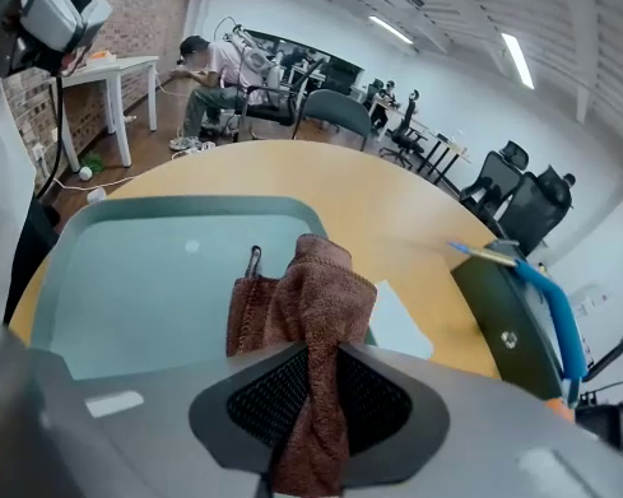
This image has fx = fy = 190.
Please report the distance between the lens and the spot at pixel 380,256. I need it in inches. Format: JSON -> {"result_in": 8.4}
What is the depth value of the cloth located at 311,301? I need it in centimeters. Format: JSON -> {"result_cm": 11.4}
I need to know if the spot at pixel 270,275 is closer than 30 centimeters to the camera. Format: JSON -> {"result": true}
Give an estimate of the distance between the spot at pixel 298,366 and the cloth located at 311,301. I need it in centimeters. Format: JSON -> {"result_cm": 3.8}
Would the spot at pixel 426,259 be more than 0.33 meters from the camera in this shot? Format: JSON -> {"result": false}
